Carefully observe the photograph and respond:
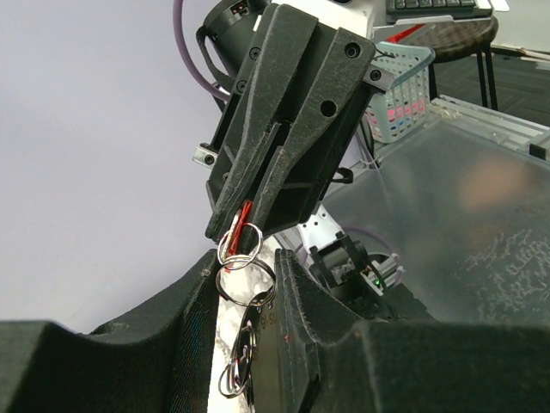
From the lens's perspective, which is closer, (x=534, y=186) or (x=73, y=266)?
(x=534, y=186)

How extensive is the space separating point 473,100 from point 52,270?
2.173 meters

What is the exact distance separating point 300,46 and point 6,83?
610 mm

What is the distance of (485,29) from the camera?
4.654 ft

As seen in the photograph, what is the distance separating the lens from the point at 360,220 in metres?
0.803

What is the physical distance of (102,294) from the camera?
32.54 inches

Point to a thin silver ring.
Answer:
(247, 288)

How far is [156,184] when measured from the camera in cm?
76.3

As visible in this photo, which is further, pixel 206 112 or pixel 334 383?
pixel 206 112

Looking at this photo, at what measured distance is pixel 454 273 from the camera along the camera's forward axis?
63.1cm

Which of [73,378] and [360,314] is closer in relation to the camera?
[73,378]

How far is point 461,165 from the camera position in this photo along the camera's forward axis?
0.800m

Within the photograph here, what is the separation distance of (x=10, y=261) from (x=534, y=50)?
2.744 meters

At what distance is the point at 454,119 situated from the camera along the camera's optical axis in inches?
36.12

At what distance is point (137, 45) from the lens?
637mm

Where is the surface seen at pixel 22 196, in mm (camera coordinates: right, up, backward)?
(-462, 18, -664)

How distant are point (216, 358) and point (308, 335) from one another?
2.242 ft

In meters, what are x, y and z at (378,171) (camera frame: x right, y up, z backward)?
(0.245, 0.082, -0.891)
